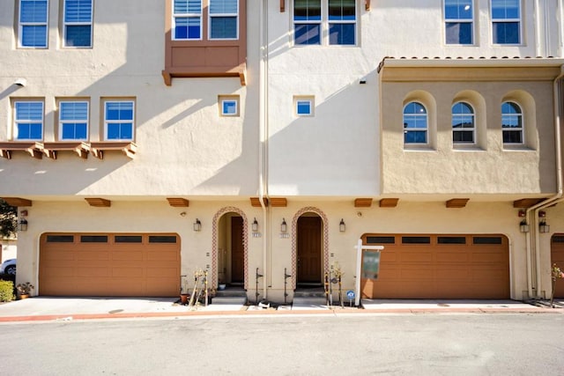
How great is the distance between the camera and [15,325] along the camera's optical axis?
403 inches

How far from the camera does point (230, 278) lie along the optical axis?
14539mm

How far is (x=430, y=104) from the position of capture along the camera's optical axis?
39.0ft

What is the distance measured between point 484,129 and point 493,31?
3.25 m

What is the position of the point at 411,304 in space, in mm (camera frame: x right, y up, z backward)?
(3878, -3494, -12062)

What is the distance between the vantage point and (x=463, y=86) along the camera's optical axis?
37.7ft

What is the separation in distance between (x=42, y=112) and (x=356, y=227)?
33.8 ft

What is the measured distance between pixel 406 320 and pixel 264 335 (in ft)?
12.6

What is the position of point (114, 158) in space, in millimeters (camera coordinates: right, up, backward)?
(-4932, 880, -11797)

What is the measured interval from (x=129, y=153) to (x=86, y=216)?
3167 mm

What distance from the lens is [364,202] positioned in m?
12.4

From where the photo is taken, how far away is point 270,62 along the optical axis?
1206 centimetres

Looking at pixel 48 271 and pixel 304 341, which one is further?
pixel 48 271

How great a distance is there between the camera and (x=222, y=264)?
14078 millimetres

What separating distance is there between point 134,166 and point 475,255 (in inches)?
431

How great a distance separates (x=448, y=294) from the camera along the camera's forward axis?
12719 millimetres

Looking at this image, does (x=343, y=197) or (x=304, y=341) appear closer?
(x=304, y=341)

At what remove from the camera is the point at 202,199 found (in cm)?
1262

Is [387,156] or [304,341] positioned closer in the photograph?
[304,341]

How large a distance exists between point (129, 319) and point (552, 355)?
972cm

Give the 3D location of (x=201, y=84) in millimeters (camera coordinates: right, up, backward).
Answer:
(-2414, 3114, -12023)
